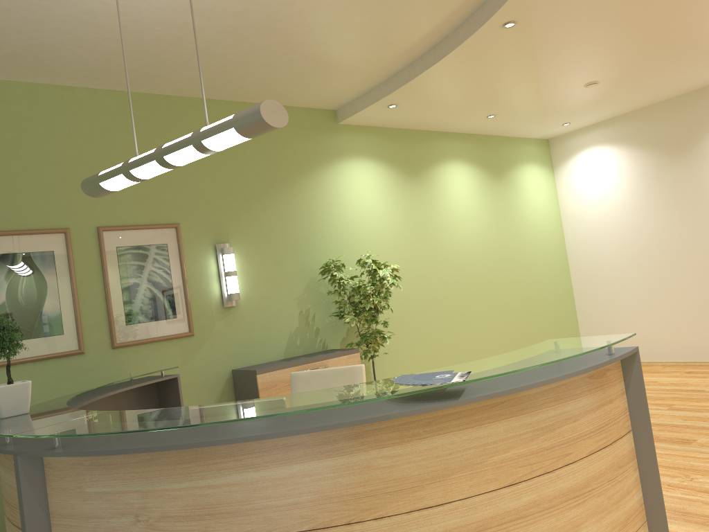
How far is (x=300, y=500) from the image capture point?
2.04 m

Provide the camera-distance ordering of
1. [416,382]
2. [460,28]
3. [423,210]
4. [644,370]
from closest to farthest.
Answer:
[416,382]
[460,28]
[423,210]
[644,370]

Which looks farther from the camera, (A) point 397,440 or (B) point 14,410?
(B) point 14,410

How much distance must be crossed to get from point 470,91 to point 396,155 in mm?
1265

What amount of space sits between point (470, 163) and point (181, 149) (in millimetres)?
5551

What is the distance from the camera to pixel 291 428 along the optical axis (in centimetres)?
201

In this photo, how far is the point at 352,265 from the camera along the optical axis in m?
6.55

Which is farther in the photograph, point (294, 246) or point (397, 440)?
point (294, 246)

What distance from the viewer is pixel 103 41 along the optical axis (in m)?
4.33

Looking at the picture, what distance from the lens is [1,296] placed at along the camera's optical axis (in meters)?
4.52

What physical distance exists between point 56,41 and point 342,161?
312 centimetres

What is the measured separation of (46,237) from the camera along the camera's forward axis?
4759 millimetres

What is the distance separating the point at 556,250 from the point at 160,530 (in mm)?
7710

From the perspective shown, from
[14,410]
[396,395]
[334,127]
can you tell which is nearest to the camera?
[396,395]

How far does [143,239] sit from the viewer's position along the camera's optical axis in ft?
17.1

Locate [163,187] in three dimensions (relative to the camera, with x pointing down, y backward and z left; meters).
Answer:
(-0.69, -5.38, 1.68)

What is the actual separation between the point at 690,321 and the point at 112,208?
6.86m

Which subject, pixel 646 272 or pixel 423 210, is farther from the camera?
pixel 646 272

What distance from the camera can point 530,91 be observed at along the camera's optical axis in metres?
6.50

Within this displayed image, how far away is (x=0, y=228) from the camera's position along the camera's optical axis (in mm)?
4579

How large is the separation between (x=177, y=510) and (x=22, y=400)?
1350 mm

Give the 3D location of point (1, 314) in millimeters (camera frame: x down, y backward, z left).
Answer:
(354, -4511, 2592)

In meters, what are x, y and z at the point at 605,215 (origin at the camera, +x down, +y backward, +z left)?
(-0.70, -8.49, -3.47)
